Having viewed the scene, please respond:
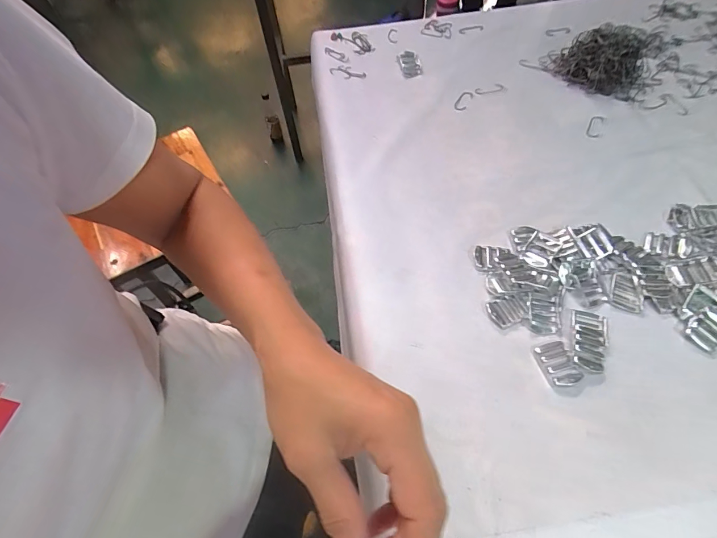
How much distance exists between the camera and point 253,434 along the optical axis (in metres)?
0.340

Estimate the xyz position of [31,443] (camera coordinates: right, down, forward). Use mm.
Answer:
(-148, 79, 178)

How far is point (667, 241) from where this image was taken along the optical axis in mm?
413

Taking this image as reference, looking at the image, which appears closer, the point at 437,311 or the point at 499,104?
the point at 437,311

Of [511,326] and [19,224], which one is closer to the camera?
[19,224]

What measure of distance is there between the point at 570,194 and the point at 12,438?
0.509m

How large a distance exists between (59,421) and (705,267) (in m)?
0.534

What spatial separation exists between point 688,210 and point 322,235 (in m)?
1.115

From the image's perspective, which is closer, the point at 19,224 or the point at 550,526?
the point at 19,224

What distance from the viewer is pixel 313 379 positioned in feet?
0.639

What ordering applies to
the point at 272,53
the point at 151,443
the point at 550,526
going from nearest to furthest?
1. the point at 151,443
2. the point at 550,526
3. the point at 272,53

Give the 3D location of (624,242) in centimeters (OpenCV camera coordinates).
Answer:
(27.9, -2.8, 41.2)

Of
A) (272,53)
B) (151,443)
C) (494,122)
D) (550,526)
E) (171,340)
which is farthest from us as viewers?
(272,53)

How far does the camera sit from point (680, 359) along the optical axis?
0.354 metres

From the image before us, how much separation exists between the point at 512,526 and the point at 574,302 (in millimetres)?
208

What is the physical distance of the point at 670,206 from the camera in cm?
43.9

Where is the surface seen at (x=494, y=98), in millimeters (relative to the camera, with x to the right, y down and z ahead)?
(192, -241, 556)

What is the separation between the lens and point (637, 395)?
0.339 meters

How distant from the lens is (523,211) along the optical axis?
0.444 meters

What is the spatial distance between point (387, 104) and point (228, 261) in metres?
0.398

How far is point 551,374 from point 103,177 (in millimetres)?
369

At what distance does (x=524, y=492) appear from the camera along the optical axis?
12.01 inches

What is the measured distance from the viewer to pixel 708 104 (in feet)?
1.756
